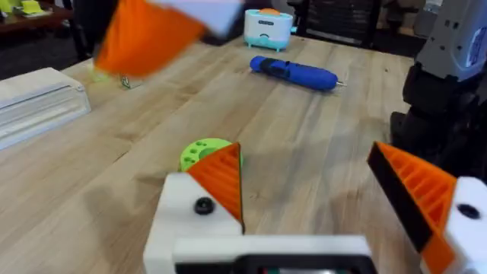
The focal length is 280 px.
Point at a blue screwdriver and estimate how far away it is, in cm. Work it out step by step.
Pixel: (312, 77)
Opposite edges: (250, 64), (344, 84)
Span in the image = √((344 − 250)² + (84 − 64)²) = 96 px
True span ≈ 22.6 cm
Distance = focal length × true span ÷ span in the image = 280 × 22.6 ÷ 96 = 65.9 cm
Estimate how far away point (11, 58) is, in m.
2.619
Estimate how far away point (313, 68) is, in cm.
61.2
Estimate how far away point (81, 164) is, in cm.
39.4
